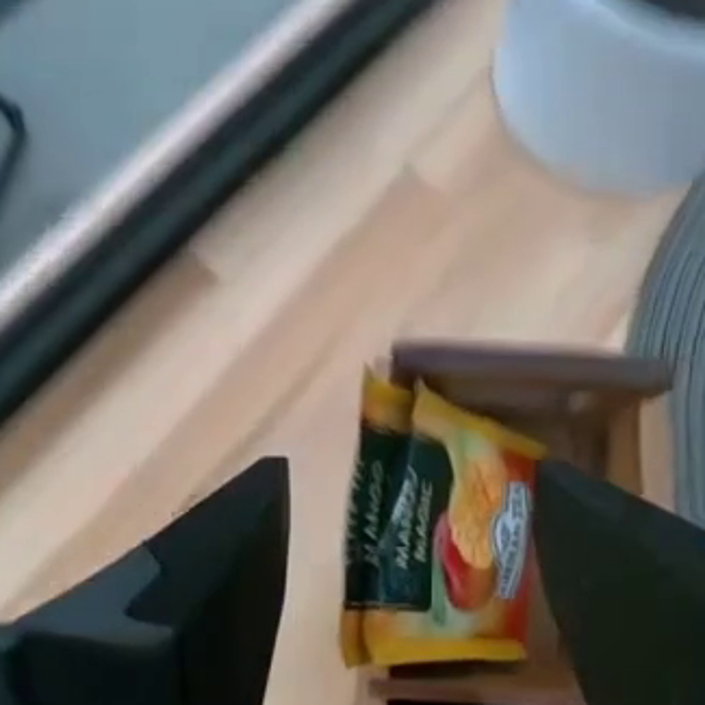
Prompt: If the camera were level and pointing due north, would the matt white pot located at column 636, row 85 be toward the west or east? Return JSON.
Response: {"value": "east"}

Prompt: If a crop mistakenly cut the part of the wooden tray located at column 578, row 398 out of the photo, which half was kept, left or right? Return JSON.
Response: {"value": "left"}

